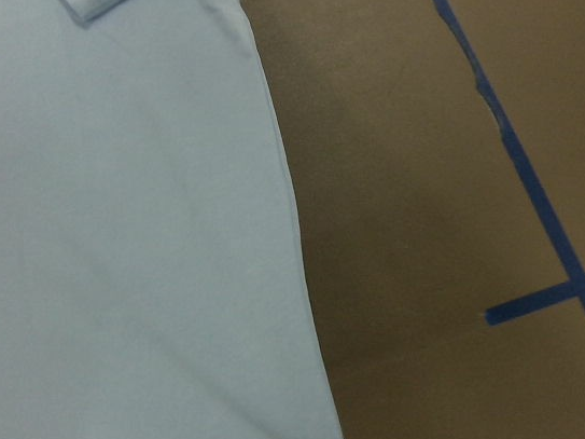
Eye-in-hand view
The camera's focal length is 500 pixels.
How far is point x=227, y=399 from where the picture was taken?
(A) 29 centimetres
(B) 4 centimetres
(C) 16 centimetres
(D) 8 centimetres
(A)

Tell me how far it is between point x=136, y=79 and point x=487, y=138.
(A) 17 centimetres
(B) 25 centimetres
(B)

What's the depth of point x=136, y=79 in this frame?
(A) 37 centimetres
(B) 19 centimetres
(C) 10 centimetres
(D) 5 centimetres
(A)

